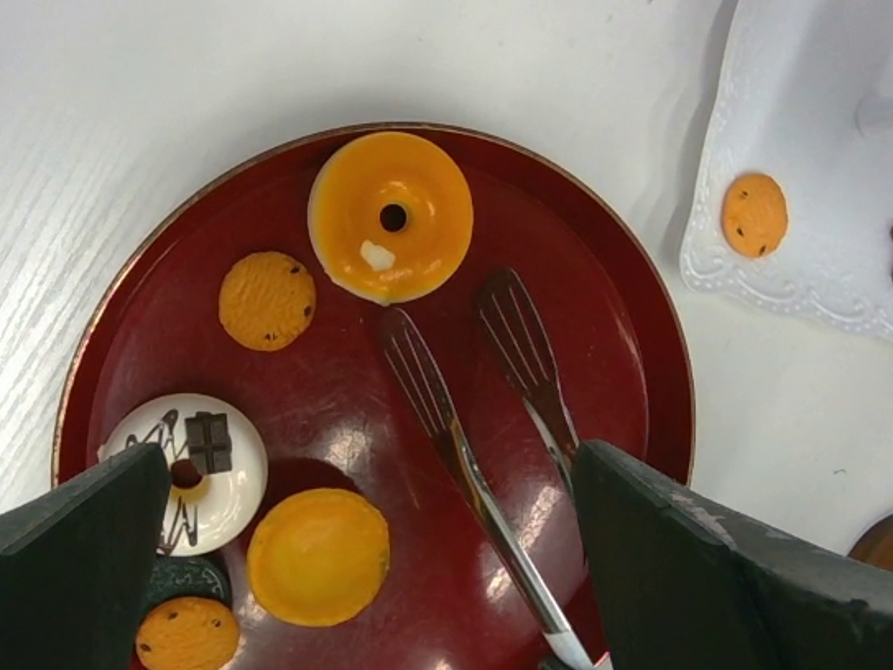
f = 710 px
For my lab report, what is the width of the orange disc located at (318, 555)?
A: 1.4 in
B: 2.5 in
B
Find the distance between the white donut located at (196, 463) and the camera.
A: 2.0 in
B: 3.5 in
C: 11.0 in
D: 6.2 in
C
Does the chip cookie located at (267, 300) stretch wider than 3 in?
A: No
B: Yes
A
Based on this photo, what's the distance between the orange disc located at (318, 555) and the orange donut located at (390, 216)?
A: 9.7 in
B: 5.8 in
B
